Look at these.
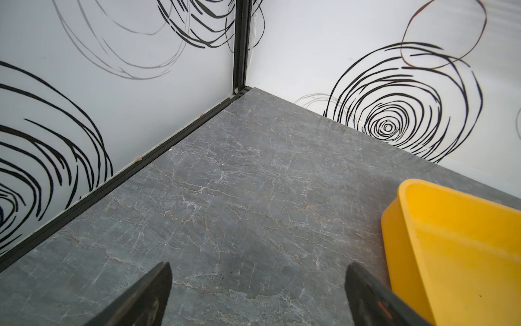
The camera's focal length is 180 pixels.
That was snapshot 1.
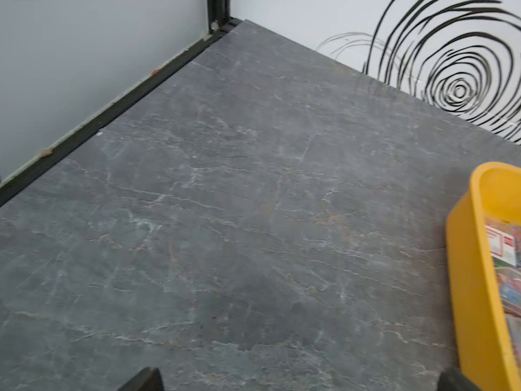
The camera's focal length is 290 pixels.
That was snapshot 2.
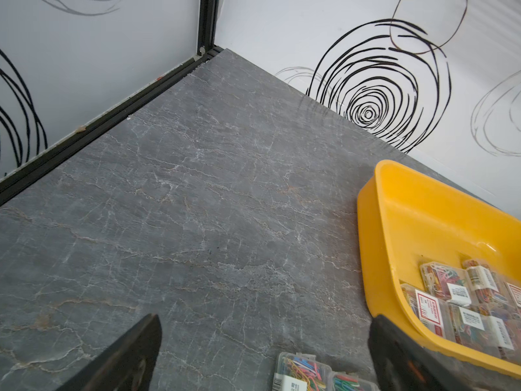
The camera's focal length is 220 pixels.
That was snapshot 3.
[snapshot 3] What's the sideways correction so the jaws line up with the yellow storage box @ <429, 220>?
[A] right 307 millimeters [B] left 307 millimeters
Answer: [A]
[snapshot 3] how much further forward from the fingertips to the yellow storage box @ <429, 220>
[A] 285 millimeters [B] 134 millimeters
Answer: [A]
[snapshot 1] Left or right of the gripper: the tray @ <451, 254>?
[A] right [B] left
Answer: [A]
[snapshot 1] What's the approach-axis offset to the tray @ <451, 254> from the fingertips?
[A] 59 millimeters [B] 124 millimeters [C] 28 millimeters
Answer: [B]
